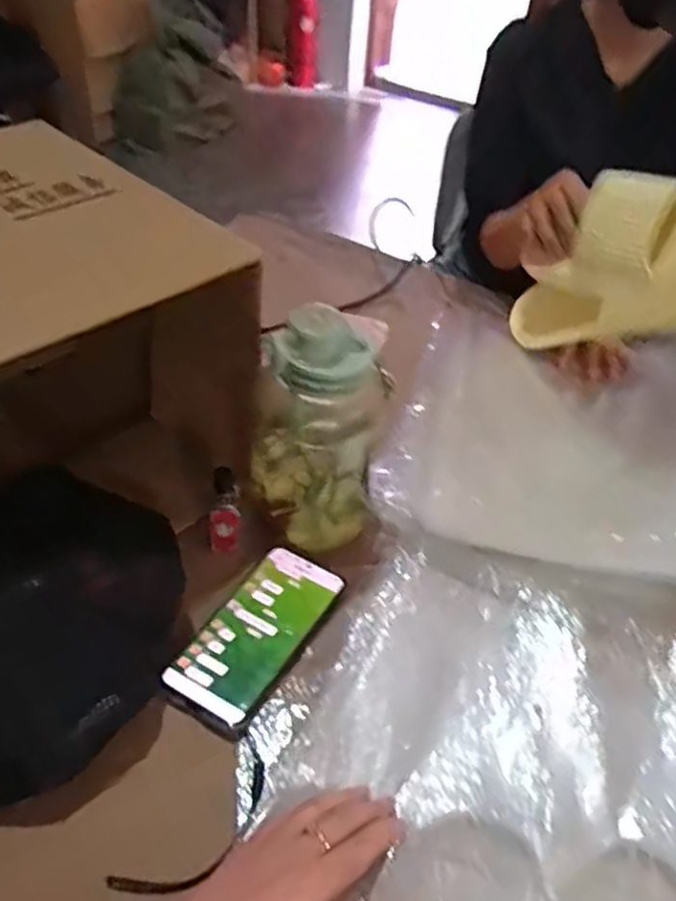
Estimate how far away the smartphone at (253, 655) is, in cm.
57.6
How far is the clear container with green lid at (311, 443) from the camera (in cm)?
59.3
